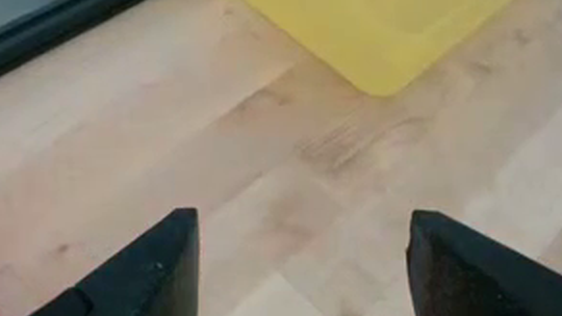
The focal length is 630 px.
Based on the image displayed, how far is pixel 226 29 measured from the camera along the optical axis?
430 mm

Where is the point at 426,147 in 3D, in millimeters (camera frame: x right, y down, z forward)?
(89, -7, 394)

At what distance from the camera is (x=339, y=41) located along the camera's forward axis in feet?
1.30

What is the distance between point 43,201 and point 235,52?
0.525ft

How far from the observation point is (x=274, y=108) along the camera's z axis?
39.6cm

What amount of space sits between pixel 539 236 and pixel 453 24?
0.14 metres

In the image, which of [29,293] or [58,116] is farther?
[58,116]

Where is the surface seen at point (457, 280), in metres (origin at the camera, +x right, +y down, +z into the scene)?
(0.024, 0.016, 0.087)

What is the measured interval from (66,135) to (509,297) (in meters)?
0.33

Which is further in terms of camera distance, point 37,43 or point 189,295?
point 37,43

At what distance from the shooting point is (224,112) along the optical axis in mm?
388

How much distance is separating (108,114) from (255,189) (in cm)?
10.2

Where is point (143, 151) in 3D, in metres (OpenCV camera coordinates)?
(-0.082, -0.004, 0.364)

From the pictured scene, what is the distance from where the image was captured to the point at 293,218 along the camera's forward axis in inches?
13.88

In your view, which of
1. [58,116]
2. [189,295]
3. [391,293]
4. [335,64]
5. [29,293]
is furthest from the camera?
[335,64]

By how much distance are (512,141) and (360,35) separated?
121mm

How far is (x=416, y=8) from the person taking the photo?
47.0 centimetres

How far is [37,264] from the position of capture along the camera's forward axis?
0.32 meters

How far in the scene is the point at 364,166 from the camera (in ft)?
1.25

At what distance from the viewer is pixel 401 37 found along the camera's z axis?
36.1cm

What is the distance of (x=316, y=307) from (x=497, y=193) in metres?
0.14

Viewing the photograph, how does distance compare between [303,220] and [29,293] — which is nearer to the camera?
[29,293]

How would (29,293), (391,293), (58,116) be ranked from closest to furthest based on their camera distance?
1. (29,293)
2. (391,293)
3. (58,116)
